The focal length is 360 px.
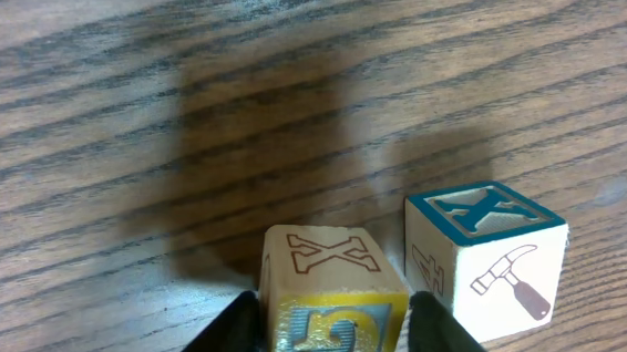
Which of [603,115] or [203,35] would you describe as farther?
[603,115]

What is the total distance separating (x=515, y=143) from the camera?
4.14 inches

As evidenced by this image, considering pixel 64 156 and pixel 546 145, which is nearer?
pixel 64 156

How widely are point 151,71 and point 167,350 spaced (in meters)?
0.079

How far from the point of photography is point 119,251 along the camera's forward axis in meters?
0.093

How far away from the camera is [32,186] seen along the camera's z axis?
84 mm

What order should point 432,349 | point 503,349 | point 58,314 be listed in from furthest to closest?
point 503,349, point 58,314, point 432,349

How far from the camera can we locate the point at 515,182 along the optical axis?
0.110 meters

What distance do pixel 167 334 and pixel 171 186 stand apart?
46 mm

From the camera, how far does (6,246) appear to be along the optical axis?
8.7 centimetres

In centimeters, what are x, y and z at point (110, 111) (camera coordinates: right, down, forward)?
(-4.5, -1.4, 8.2)

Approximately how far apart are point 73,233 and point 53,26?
0.154 feet

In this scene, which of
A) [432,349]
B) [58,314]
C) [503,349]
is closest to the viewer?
[432,349]

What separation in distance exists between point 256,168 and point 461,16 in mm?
64

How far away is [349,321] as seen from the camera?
2.99 inches

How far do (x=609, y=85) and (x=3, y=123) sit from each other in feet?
0.520

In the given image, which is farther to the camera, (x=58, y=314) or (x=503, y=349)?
(x=503, y=349)

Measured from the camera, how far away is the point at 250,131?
0.293 feet

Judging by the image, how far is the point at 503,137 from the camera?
0.340 ft

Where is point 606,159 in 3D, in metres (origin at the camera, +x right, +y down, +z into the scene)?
(0.097, -0.005, 0.114)

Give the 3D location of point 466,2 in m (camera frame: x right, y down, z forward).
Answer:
(0.038, -0.043, 0.088)

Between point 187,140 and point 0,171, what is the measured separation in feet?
0.131

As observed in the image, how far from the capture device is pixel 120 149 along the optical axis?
0.085 m
